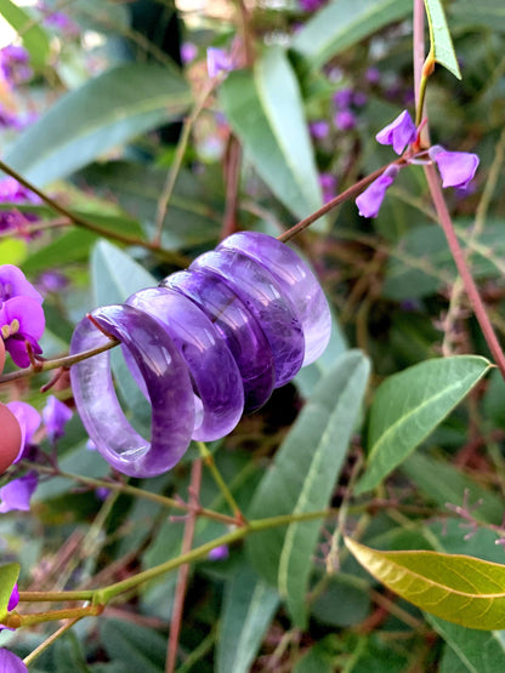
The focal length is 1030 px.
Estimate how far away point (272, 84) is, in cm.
21.4
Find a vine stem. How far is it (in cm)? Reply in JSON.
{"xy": [335, 203], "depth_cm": 11.6}
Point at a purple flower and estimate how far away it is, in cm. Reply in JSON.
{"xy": [24, 423], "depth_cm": 13.2}
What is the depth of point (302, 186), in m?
0.185
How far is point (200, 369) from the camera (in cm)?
10.6
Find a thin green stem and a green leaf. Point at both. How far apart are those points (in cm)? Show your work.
Thin green stem: at (132, 492), depth ≈ 15.5 cm
Green leaf: at (307, 479), depth ≈ 17.2 cm
Gap across the image ≈ 2.7 cm
Depth gap = 17.2 - 15.5 = 1.7 cm
Total distance = √(gap across the image² + depth gap²) = √(2.7² + 1.7²) = 3.2 cm
